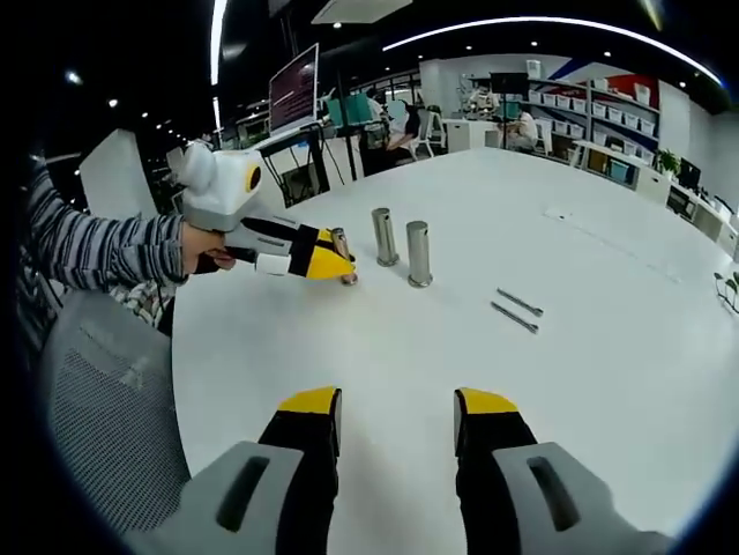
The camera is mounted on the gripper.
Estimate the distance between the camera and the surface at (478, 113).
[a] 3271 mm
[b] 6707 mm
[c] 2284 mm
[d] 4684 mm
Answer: [a] 3271 mm
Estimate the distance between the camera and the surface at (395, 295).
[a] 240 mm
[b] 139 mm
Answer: [a] 240 mm
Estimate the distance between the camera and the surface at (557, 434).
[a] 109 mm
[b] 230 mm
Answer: [a] 109 mm
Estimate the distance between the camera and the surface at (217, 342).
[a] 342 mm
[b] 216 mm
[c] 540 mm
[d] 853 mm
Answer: [b] 216 mm
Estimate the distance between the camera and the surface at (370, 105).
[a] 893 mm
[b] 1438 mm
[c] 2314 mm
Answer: [b] 1438 mm
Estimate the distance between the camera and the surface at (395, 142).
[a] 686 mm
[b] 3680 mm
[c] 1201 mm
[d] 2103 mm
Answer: [d] 2103 mm
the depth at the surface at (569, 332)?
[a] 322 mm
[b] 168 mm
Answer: [b] 168 mm
